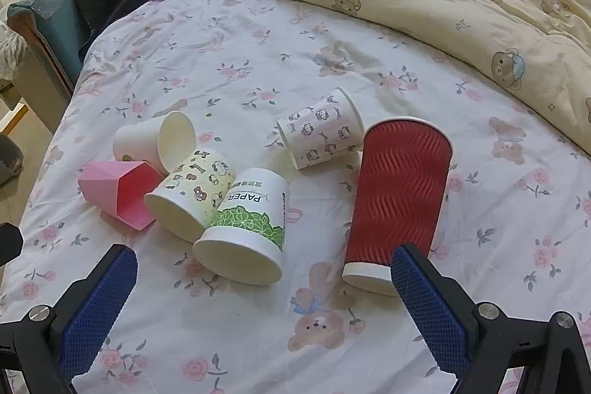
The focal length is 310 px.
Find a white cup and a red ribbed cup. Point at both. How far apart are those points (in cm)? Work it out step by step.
White cup: pixel (241, 247), depth ≈ 21.2 cm
Red ribbed cup: pixel (408, 155), depth ≈ 23.1 cm
Difference across the image ≈ 14.5 cm
Depth difference = 23.1 - 21.2 = 1.9 cm
Total distance = √(difference across the image² + depth difference²) = √(14.5² + 1.9²) = 14.6 cm
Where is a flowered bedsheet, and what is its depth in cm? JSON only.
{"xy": [213, 378], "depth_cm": 19.9}
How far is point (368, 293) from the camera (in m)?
0.225
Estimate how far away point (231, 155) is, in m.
0.353
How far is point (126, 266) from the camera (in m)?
0.101
